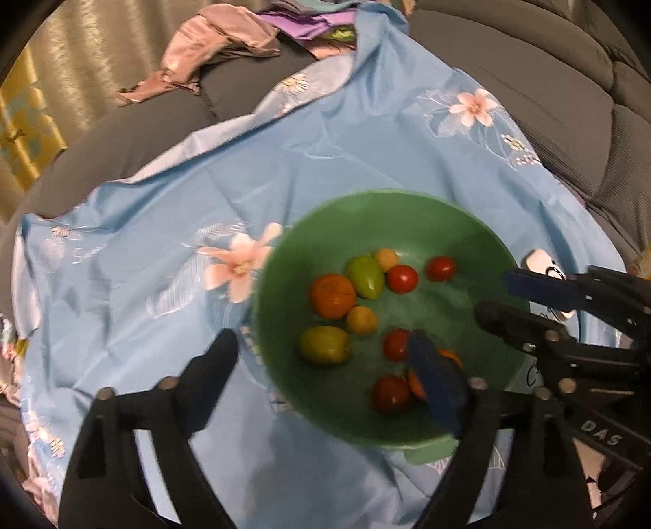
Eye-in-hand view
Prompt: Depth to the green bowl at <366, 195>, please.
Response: Approximately 21.9 centimeters.

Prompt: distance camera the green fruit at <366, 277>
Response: That's 22.6 centimeters.

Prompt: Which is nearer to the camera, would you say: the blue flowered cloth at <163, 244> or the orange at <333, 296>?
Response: The orange.

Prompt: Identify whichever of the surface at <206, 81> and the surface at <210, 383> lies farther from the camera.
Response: The surface at <206, 81> is farther.

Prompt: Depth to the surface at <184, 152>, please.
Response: Looks like 38.7 centimeters.

